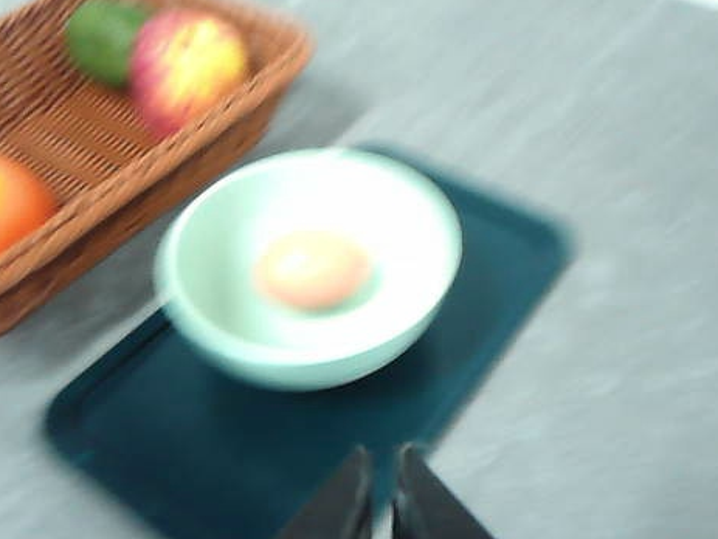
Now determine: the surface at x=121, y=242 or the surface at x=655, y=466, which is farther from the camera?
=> surface at x=121, y=242
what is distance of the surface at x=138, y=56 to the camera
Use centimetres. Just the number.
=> 41.7
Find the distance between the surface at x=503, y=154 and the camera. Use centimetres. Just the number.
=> 46.5
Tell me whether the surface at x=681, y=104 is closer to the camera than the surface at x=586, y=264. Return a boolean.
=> False
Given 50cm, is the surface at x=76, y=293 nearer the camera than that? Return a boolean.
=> True
